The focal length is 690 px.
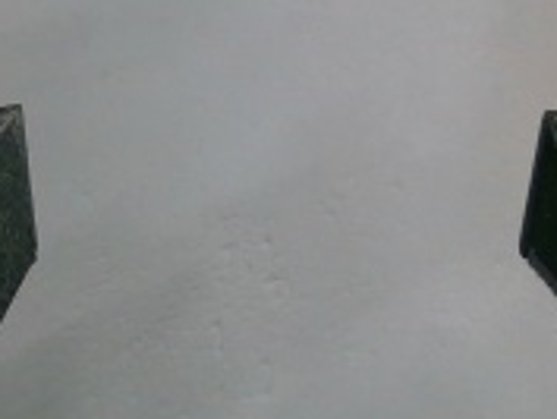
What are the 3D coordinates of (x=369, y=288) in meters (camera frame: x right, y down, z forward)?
(0.020, 0.018, 0.159)

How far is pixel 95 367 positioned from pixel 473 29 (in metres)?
0.14

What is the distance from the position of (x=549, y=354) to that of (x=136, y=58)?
122 mm

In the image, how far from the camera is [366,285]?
159 millimetres

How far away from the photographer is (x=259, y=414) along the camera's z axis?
0.465 ft

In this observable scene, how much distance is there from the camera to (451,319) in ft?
0.53

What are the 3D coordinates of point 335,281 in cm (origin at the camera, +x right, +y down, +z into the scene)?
(1.2, 1.6, 15.8)

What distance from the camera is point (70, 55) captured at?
0.17 meters

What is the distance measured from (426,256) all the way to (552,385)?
1.53 inches

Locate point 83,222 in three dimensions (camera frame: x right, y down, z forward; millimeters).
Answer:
(-44, 3, 151)

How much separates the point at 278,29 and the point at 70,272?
0.09 meters

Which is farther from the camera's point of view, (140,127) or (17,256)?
(140,127)

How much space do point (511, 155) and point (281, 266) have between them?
72 millimetres

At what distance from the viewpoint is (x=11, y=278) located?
97 mm

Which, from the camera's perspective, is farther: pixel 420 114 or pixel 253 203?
pixel 420 114

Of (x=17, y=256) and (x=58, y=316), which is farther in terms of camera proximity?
(x=58, y=316)

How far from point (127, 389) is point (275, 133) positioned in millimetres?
70

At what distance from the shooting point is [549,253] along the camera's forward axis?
0.10m

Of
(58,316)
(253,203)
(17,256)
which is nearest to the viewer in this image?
(17,256)

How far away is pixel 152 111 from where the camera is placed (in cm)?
16.6

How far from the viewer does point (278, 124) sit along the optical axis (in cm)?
17.2

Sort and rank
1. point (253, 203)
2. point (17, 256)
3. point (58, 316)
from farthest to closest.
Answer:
point (253, 203)
point (58, 316)
point (17, 256)

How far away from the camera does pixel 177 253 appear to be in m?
0.15
